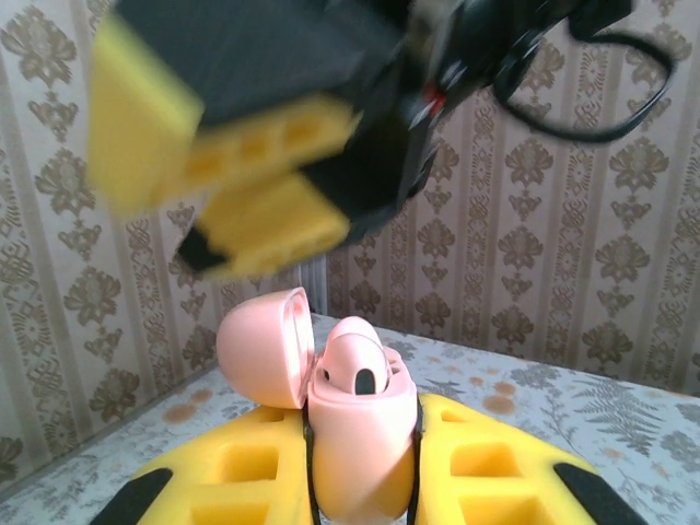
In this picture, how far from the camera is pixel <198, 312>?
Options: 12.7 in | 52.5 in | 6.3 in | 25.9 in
25.9 in
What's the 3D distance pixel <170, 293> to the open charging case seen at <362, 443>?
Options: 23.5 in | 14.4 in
23.5 in
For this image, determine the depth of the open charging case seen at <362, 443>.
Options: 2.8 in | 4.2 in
2.8 in
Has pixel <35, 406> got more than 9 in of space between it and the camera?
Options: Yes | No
Yes
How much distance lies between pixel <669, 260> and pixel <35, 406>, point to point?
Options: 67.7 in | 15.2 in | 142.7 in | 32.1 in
32.1 in
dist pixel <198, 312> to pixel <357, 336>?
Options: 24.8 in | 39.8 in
24.8 in
